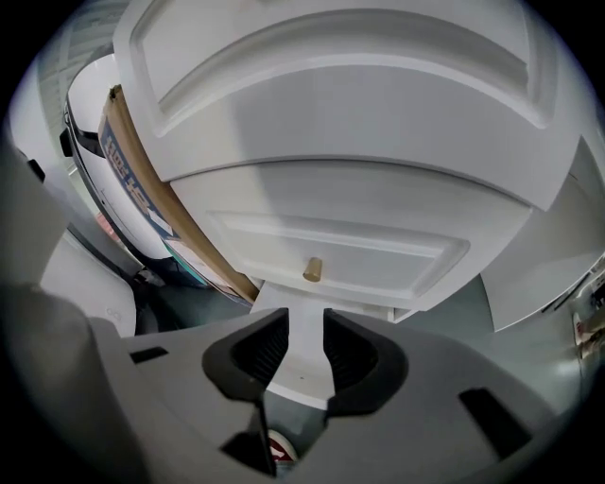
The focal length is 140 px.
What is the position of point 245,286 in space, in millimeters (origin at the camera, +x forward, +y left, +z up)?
(367, 169, -122)

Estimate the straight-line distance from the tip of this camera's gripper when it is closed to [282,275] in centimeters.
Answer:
13.1

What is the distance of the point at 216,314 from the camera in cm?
52.5

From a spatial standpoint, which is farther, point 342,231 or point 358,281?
point 358,281

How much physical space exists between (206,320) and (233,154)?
0.702 meters

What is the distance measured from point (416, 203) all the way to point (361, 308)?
305 mm

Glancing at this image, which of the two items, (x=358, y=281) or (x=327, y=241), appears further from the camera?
(x=358, y=281)

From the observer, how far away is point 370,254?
13.4cm

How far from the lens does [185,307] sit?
1.787ft

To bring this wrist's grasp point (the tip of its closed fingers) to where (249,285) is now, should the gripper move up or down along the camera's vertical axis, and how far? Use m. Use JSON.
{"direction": "down", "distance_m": 0.071}

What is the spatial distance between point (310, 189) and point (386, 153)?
0.054 m

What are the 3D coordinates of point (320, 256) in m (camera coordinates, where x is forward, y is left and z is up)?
(0.160, -0.016, -0.016)

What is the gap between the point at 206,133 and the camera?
7.5 centimetres

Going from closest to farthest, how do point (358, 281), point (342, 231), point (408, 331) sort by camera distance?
point (408, 331) → point (342, 231) → point (358, 281)

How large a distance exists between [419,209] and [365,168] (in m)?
0.049

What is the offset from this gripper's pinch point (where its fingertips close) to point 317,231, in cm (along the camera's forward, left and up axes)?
(2.5, -1.7, 6.4)

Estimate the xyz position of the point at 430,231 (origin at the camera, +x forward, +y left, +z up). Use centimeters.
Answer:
(9.2, -9.7, 0.9)

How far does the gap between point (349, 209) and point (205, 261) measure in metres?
0.295

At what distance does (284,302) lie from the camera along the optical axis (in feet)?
1.166

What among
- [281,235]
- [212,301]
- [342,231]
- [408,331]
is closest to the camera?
[408,331]

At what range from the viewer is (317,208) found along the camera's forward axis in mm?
110

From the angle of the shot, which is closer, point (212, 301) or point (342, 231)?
point (342, 231)

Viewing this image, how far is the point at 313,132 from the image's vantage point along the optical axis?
63mm

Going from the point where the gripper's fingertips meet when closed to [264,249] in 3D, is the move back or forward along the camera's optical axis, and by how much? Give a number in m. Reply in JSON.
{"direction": "forward", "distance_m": 0.078}

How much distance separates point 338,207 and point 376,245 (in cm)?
5.2

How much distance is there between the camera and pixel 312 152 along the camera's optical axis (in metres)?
0.072

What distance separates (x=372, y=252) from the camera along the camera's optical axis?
0.428 feet
